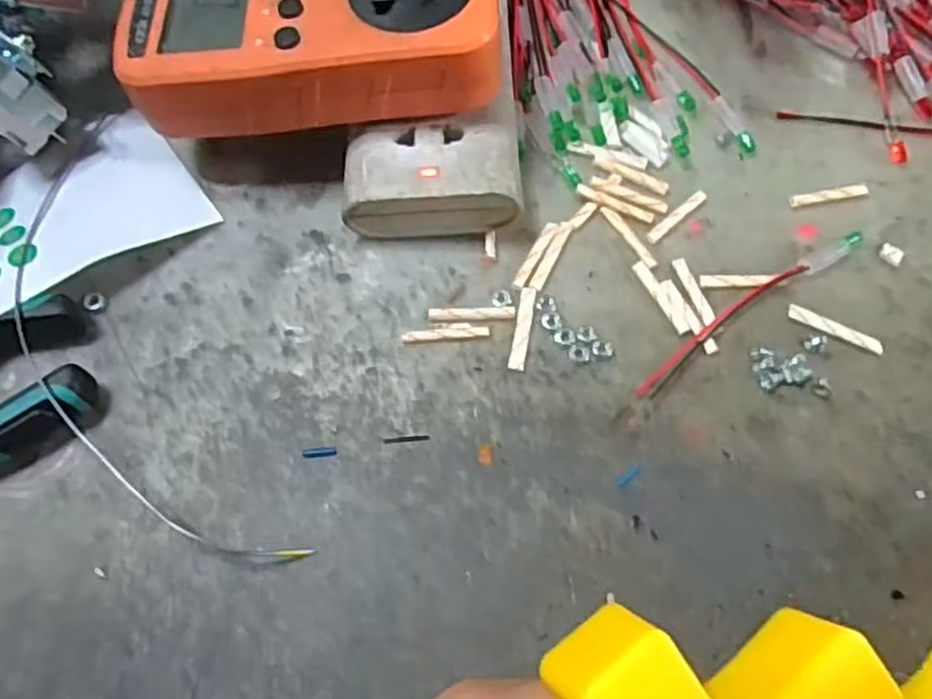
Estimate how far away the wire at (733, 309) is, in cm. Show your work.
Endpoints: (635, 390), (854, 232)
Actual size: about 9.5 cm
Size in pixels = sqrt((854 - 635)^2 + (390 - 232)^2) = 270 px
Focal length: about 740 px
Distance from the camera = focal length * actual size / size in pixels = 740 * 9.5 / 270 = 26.0 cm
